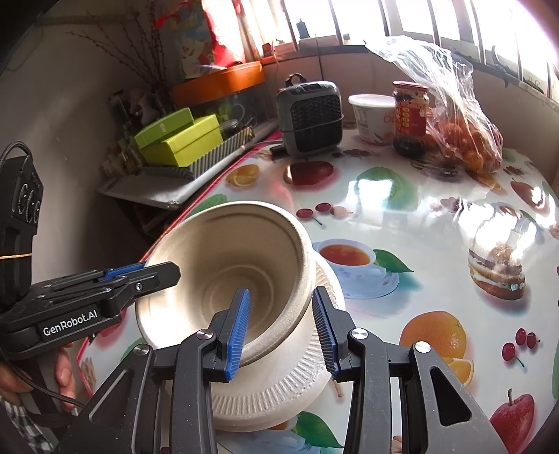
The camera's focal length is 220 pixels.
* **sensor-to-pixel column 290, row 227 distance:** 142 mm.
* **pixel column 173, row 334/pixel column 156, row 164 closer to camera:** Pixel column 173, row 334.
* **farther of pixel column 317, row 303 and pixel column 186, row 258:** Pixel column 186, row 258.
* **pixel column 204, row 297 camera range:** 174 mm.
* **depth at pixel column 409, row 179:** 270 mm.
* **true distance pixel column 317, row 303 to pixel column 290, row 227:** 57 mm.
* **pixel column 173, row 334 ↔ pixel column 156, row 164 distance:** 555 mm.
